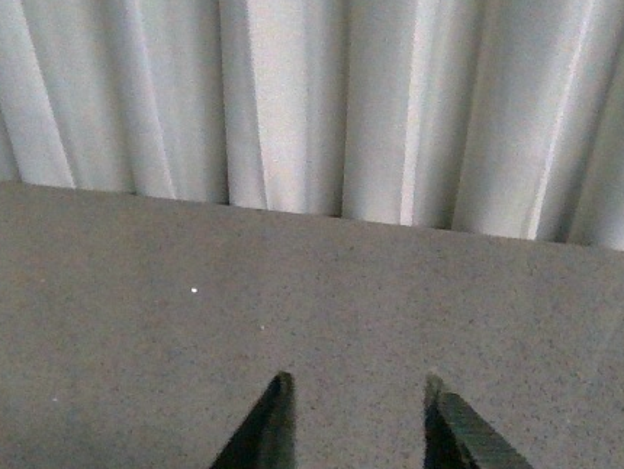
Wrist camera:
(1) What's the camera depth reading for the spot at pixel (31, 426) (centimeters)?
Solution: 40.9 cm
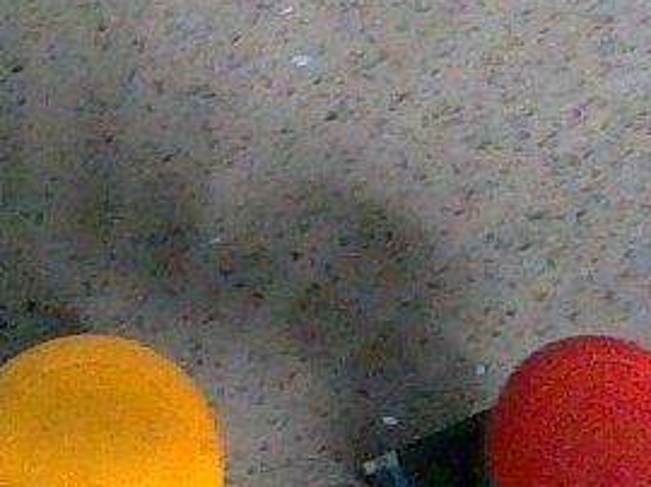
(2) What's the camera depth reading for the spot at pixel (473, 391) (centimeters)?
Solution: 22.8 cm
